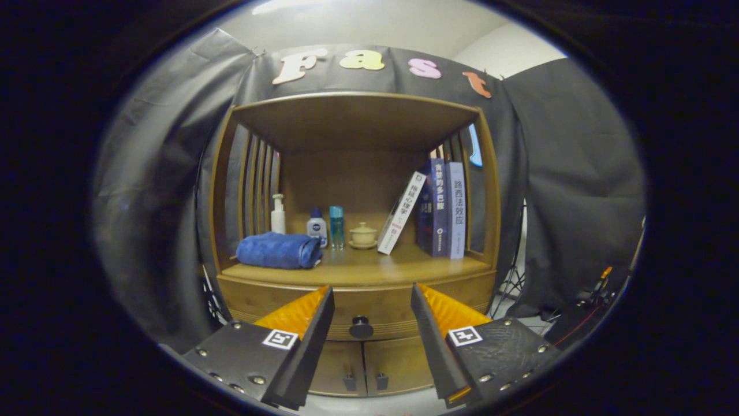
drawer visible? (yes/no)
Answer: yes
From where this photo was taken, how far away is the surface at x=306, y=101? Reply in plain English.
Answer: About 28.6 cm from the camera.
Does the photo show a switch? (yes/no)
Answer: no
